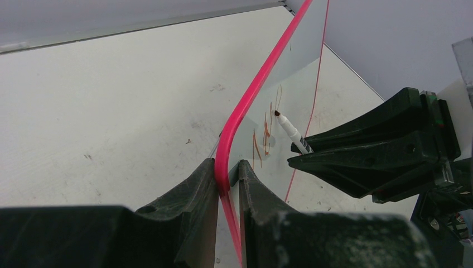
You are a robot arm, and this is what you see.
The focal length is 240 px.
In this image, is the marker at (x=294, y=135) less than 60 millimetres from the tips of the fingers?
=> nope
